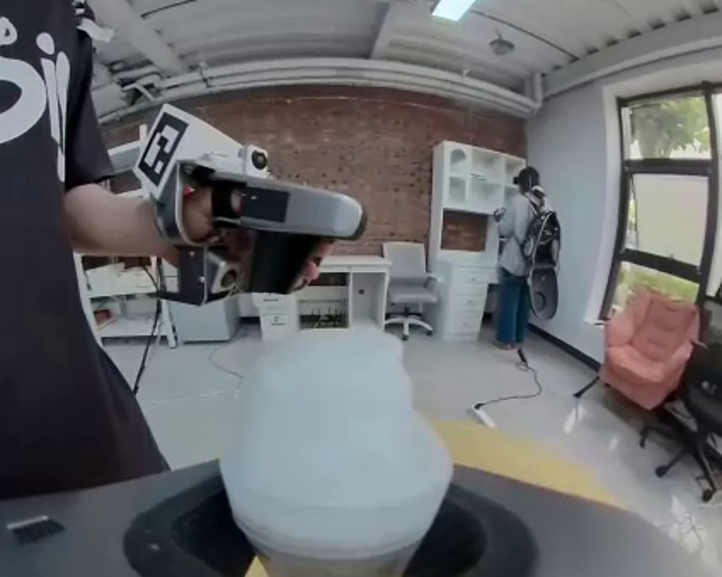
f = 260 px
Query: Looking at this photo, what's the depth of pixel column 498, row 140 (metres)?
Result: Its depth is about 2.8m.
Query: Which is nearer to us in this shot, pixel column 261, row 308 or pixel column 320, row 300?
Result: Pixel column 261, row 308 is closer to the camera.
Query: depth of pixel column 538, row 370
Answer in metres.
Result: Looks like 2.0m.
Query: distance from camera to pixel column 273, row 319 (metres)?
Result: That's 2.2m.
Query: From this vantage point, how far off is pixel column 97, row 322 (metres)?
Result: About 2.0m.
Query: What's the range from the camera to pixel column 130, row 339 (metres)?
Result: Close to 2.1m.
